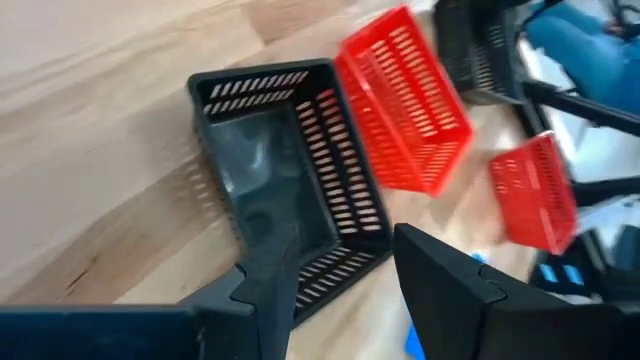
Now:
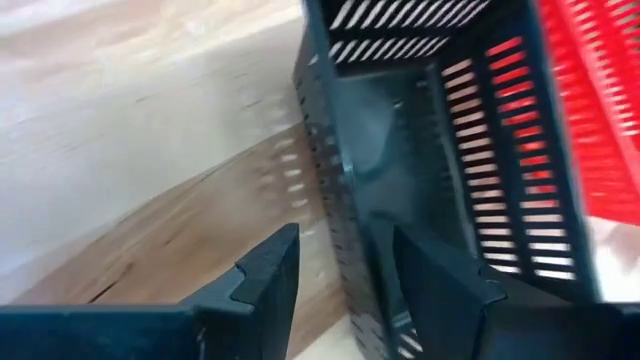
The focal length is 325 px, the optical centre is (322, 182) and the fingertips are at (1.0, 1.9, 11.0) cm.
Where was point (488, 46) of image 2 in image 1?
[317, 93]
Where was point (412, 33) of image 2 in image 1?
[266, 90]
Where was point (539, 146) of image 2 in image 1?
[352, 153]
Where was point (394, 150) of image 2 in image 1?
[267, 164]
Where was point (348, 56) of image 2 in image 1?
[228, 107]
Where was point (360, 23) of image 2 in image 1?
[229, 91]
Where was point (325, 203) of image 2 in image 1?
[223, 202]
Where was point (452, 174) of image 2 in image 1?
[310, 175]
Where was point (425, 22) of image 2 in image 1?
[272, 84]
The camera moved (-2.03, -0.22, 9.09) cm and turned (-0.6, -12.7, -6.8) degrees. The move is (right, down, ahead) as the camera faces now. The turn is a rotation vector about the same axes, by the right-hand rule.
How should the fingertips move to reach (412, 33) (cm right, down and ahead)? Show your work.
Match in image 1: (266, 90)
Lens distortion: small
Corrected for the turn = (266, 90) rotated by (0.6, 12.7, 6.8) degrees = (350, 86)
Shift in x = 350 − 412 = -62 px
Pixels from centre = 350 − 322 = 28 px
Depth = (focal length × move right − pixels from centre × move ahead) / shift = (325 × (-2.03) − 28 × 9.09) / (-62) = (-659.75 − 254.52) / (-62) = -914.27 / (-62) = 14.7 cm
Right of the camera = (x − centre x) × depth / focal length = (412 − 322) × 14.7 / 325 = 4.1 cm
Down from the camera = (y − centre y) × depth / focal length = (33 − 182) × 14.7 / 325 = -6.7 cm
Offset = (right, down, depth) − fingertips = (4.1, -6.7, 14.7) − (1.0, 1.9, 11.0) = (3.1, -8.6, 3.7) cm
Is that point where the fingertips would close? no
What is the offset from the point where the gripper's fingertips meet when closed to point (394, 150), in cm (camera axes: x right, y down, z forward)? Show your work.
Match in image 1: (267, 164)
Lens distortion: small
Corrected for the turn = (267, 164) rotated by (0.6, 12.7, 6.8) degrees = (342, 159)
Shift in x = 342 − 394 = -52 px
Pixels from centre = 342 − 322 = 20 px
Depth = (focal length × move right − pixels from centre × move ahead) / shift = (325 × (-2.03) − 20 × 9.09) / (-52) = (-659.75 − 181.8) / (-52) = -841.55 / (-52) = 16.2 cm
Right of the camera = (x − centre x) × depth / focal length = (394 − 322) × 16.2 / 325 = 3.6 cm
Down from the camera = (y − centre y) × depth / focal length = (150 − 182) × 16.2 / 325 = -1.6 cm
Offset = (right, down, depth) − fingertips = (3.6, -1.6, 16.2) − (1.0, 1.9, 11.0) = (2.6, -3.5, 5.2) cm
Is that point where the fingertips would close? no
